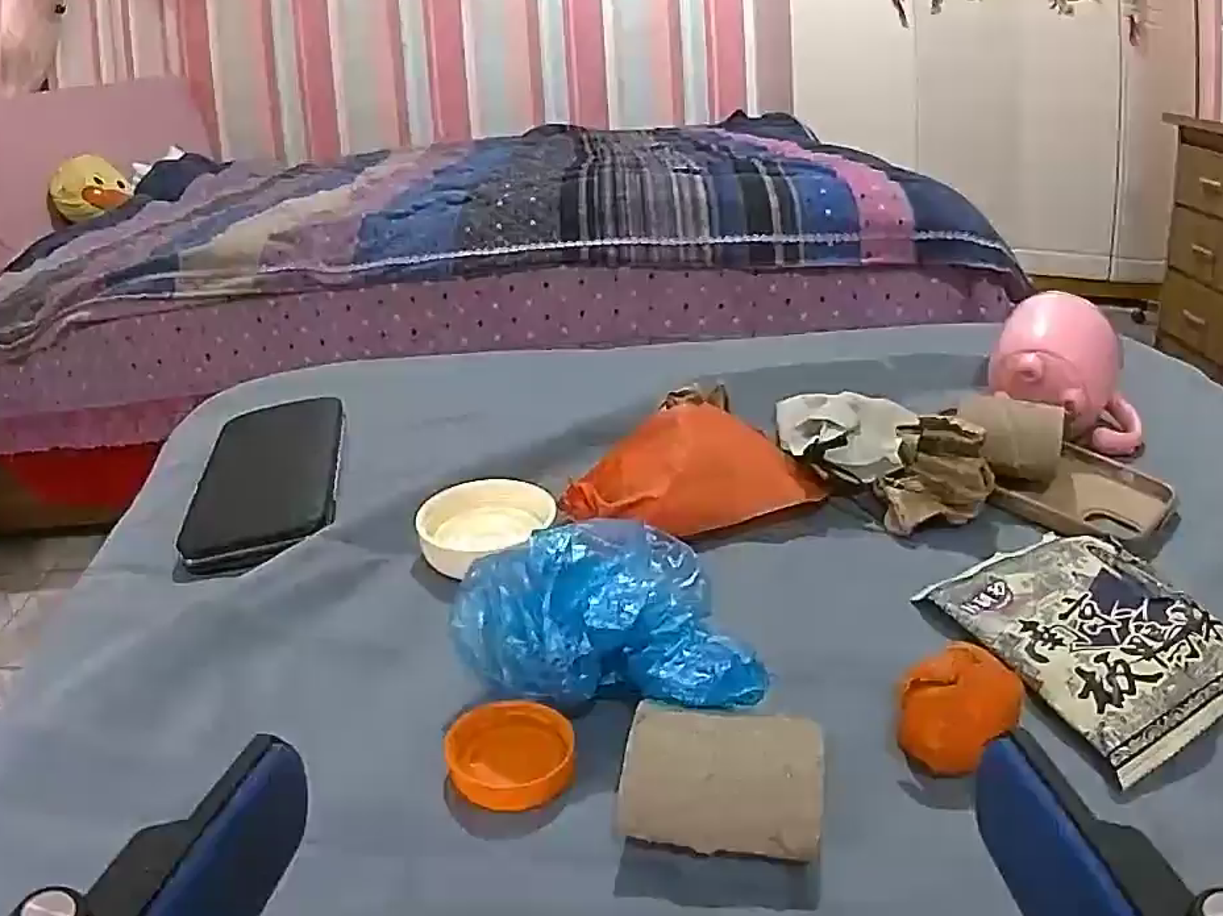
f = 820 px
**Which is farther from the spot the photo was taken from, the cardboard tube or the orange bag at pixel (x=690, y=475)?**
The orange bag

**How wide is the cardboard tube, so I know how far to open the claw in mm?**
55 millimetres

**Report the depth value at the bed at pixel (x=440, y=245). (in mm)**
1130 millimetres

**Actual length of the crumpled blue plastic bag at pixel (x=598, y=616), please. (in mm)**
85 millimetres

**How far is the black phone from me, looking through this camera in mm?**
389 millimetres

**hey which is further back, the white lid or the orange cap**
The white lid

